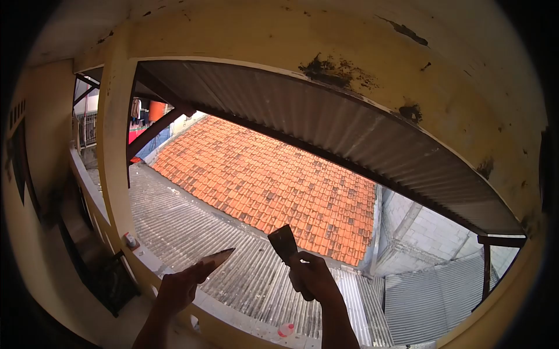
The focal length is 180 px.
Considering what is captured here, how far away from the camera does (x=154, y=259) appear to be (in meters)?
1.015

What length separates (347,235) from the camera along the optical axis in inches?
152.19

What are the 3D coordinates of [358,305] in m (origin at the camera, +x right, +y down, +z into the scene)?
(1.330, 2.213, 2.167)

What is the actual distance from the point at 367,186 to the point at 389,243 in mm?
2076

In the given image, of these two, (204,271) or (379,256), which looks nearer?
(204,271)

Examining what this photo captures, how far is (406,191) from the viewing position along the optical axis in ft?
3.733

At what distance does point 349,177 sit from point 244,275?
4129 mm

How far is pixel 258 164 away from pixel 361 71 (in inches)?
183.05

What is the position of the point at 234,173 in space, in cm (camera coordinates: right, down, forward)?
(-114.8, 1.7, 461.8)

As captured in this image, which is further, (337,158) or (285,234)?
(337,158)

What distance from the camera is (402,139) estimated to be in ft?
1.963

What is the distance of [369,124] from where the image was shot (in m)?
0.659

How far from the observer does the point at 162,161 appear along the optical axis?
14.360 ft

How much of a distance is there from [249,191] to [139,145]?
3368mm

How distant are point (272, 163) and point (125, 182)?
4373mm

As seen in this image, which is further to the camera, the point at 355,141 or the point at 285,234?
the point at 355,141

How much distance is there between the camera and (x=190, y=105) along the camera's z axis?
4.139ft

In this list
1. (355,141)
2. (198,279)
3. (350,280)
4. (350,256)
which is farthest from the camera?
(350,256)

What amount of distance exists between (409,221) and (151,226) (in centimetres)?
497.4

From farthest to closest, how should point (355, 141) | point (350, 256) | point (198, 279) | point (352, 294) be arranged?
point (350, 256) > point (352, 294) > point (355, 141) > point (198, 279)

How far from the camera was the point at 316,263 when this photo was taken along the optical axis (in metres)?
0.346

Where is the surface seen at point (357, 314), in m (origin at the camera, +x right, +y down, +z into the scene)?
(1.263, 2.277, 2.013)

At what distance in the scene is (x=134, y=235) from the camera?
39.20 inches
